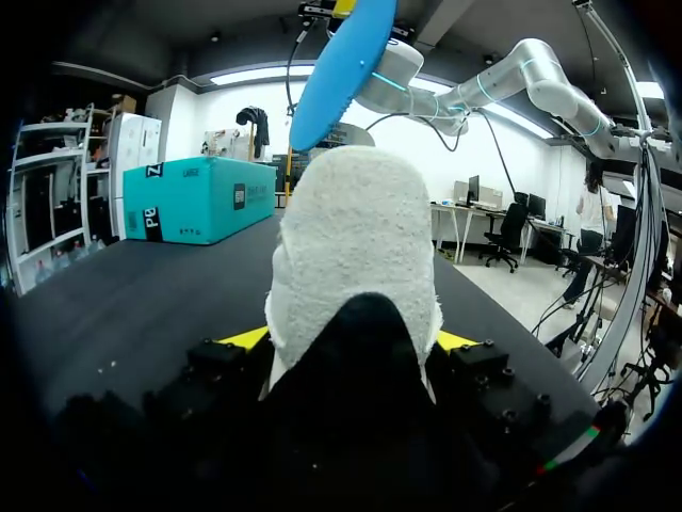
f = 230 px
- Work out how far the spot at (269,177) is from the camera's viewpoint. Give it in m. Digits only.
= 0.630
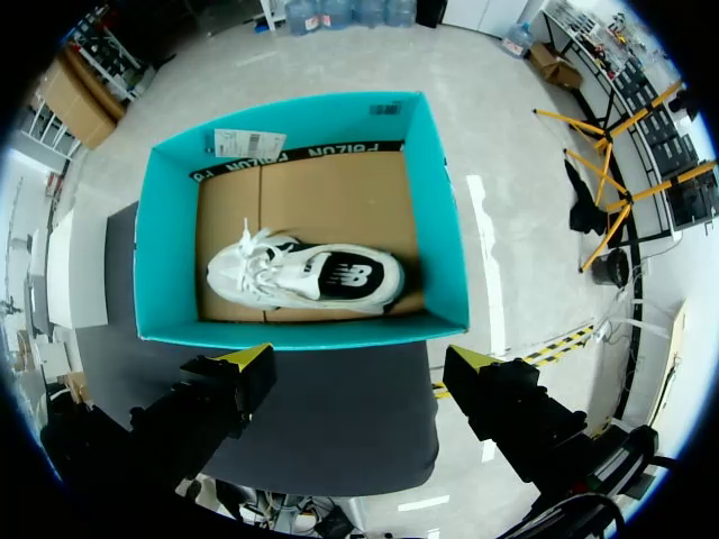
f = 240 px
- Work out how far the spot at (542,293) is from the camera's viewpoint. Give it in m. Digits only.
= 1.141
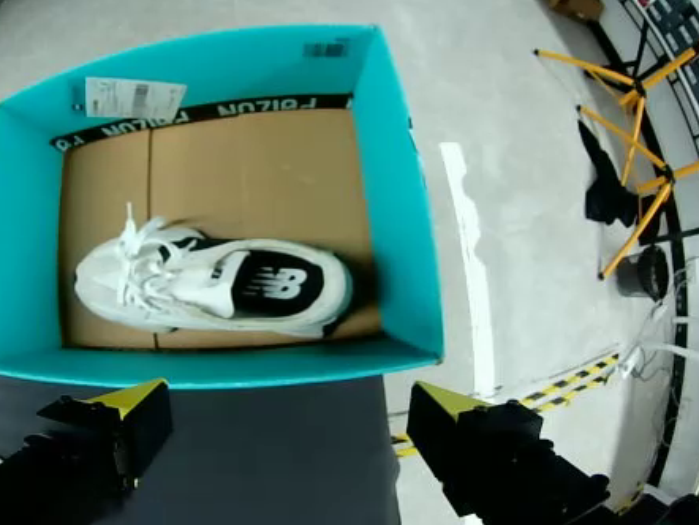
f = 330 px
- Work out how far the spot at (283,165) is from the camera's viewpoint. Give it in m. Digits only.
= 0.368
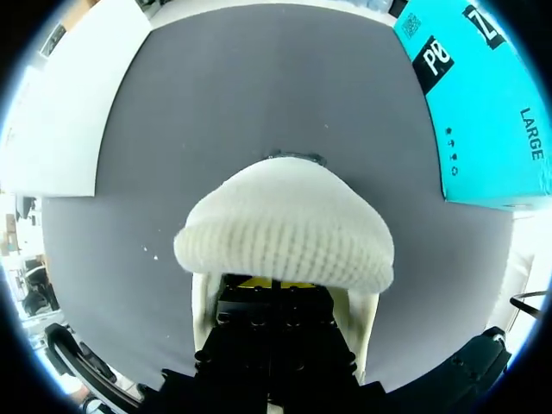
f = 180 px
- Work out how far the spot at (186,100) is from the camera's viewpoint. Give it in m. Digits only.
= 0.142
